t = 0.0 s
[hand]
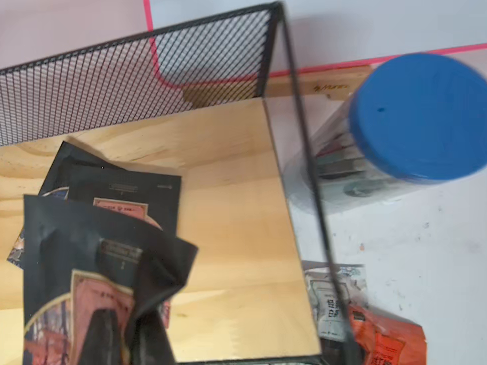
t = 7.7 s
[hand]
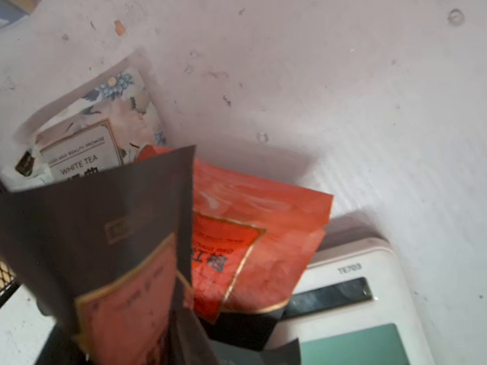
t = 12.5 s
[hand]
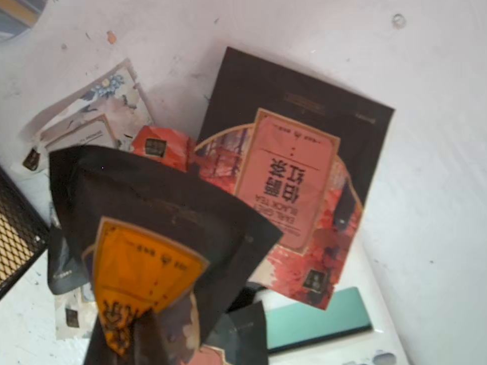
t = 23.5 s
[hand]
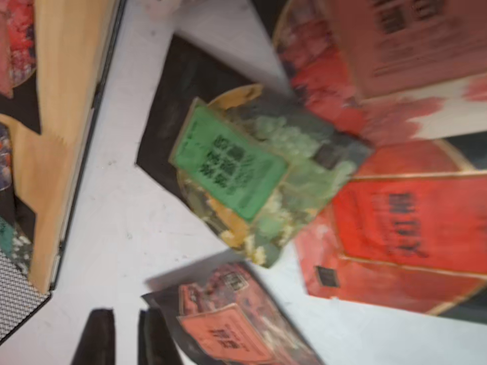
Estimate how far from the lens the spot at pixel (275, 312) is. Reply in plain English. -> Depth: 201 mm.
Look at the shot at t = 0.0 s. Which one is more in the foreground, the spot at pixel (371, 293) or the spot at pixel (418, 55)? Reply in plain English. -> The spot at pixel (418, 55) is closest.
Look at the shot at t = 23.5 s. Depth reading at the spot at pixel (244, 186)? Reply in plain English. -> About 170 mm.
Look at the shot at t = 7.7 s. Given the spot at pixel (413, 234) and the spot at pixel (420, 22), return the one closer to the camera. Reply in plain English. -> Should be the spot at pixel (420, 22).
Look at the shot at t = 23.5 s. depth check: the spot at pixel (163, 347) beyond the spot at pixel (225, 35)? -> No.
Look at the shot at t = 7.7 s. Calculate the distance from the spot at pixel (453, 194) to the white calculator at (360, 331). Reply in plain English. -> Roughly 63 mm.
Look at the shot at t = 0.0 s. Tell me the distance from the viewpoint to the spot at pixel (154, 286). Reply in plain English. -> That's 92 mm.
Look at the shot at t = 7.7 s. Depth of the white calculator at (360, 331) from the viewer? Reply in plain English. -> Maybe 167 mm.
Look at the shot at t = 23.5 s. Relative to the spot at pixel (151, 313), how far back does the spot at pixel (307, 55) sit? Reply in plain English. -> Estimated 41 mm.
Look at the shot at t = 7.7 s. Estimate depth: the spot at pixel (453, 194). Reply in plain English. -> I'd say 166 mm.
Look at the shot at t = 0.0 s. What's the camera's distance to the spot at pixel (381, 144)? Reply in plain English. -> Roughly 213 mm from the viewpoint.
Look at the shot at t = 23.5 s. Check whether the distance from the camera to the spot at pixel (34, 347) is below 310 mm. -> No.
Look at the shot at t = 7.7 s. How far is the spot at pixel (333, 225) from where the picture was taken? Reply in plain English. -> I'd estimate 166 mm.
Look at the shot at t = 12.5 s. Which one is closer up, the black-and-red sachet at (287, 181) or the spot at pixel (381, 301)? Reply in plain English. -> The closer one is the black-and-red sachet at (287, 181).
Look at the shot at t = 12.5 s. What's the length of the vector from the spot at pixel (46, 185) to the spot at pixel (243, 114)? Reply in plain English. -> I get 114 mm.
